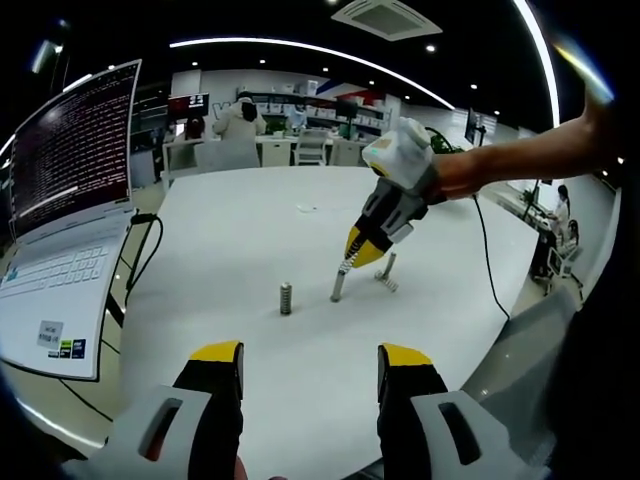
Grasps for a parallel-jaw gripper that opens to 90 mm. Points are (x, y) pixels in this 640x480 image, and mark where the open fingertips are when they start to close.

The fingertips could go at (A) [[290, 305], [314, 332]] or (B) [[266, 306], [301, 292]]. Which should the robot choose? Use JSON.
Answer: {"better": "B", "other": "misses"}

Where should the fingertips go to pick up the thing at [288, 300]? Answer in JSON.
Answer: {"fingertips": [[278, 288], [294, 314]]}

